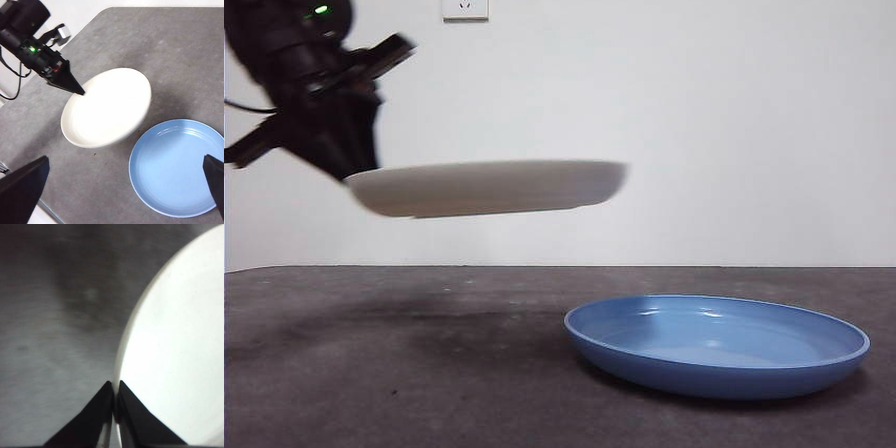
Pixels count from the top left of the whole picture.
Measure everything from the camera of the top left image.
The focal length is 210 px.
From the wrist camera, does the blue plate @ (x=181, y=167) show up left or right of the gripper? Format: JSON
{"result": "right"}

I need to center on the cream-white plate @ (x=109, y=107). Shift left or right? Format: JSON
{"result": "left"}

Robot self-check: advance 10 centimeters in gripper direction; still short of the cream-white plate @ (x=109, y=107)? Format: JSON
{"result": true}

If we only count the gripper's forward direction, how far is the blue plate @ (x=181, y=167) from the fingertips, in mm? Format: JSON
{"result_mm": 244}

